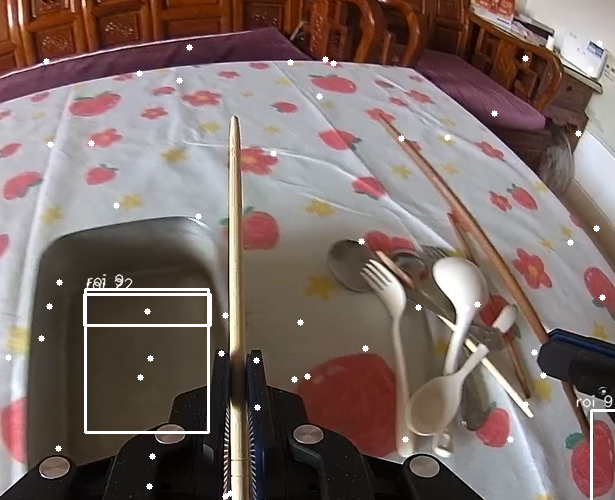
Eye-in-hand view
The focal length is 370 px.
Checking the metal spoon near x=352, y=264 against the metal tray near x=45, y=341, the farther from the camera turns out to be the metal spoon.
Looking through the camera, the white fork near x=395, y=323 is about 0.273 m away.
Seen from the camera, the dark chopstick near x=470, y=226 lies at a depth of 0.380 m.
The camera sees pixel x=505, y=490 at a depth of 0.199 m.
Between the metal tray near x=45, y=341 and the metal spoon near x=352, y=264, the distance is 0.236 m.
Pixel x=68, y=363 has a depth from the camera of 0.206 m.
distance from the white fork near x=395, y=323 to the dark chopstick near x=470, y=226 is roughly 0.174 m
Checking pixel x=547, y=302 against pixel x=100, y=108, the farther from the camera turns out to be pixel x=100, y=108.
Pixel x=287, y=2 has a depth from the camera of 1.062 m.
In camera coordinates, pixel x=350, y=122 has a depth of 0.490 m.
